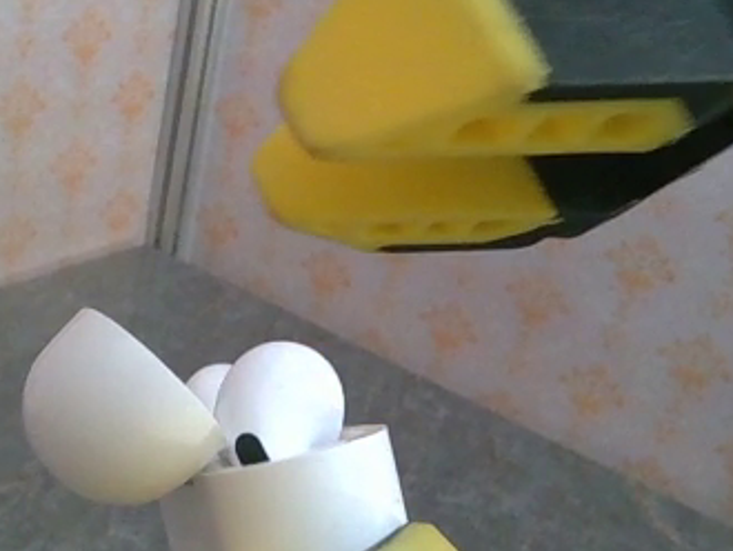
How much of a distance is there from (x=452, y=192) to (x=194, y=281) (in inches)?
28.64

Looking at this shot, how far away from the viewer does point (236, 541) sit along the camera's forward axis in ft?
0.285

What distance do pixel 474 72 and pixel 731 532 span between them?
2.235 feet

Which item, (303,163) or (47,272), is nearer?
(303,163)

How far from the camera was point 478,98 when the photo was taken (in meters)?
0.125

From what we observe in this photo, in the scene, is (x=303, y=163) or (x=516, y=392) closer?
(x=303, y=163)

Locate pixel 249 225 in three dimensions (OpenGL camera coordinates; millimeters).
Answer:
(-125, 54, -929)

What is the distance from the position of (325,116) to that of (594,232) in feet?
2.149

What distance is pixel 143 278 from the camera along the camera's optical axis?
2.821ft

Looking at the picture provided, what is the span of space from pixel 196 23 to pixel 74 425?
0.840 meters

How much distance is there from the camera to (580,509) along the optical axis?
0.681 metres

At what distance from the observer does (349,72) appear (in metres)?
0.132

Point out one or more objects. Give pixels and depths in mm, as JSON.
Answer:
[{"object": "white charging case", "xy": [283, 516], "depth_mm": 86}]

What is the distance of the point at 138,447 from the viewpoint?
0.084 meters

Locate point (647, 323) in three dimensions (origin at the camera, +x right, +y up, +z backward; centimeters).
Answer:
(23.7, -4.0, -75.6)

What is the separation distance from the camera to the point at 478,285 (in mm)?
820

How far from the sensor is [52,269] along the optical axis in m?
0.832

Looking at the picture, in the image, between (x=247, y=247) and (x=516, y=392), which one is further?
(x=247, y=247)
